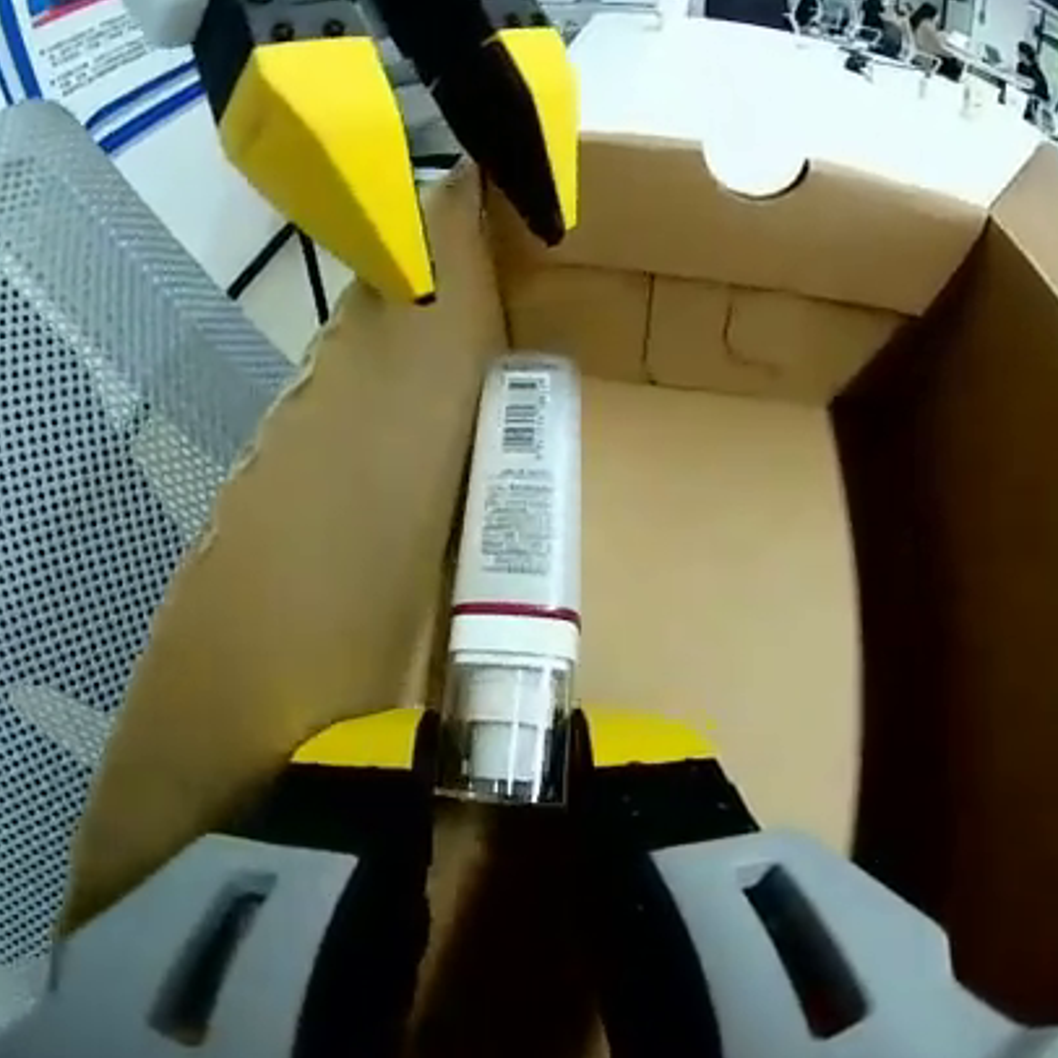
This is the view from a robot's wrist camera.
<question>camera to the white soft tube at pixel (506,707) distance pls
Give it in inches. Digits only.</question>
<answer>4.3</answer>
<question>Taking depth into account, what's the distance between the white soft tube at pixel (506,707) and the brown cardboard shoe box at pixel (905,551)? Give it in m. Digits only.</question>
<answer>0.127</answer>
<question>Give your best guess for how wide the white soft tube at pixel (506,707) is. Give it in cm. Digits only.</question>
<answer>2.7</answer>
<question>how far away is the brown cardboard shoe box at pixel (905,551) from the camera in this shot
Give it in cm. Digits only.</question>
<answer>13.2</answer>
